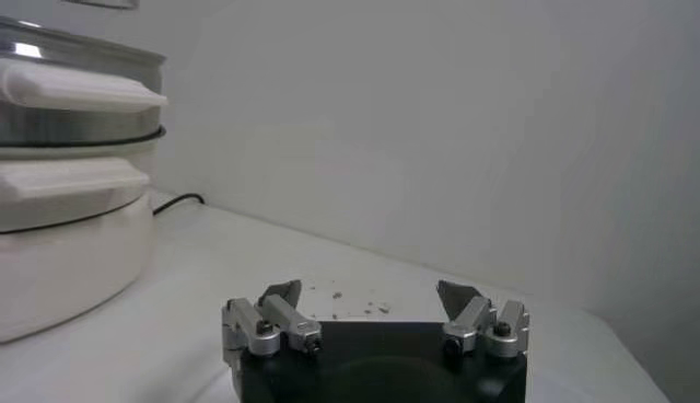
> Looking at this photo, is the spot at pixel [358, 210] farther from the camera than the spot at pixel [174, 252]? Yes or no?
Yes.
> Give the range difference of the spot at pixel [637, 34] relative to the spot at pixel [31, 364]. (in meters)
0.164
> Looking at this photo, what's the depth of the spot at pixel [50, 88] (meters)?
0.198
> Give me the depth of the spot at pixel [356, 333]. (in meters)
0.160
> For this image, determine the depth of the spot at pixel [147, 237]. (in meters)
0.366
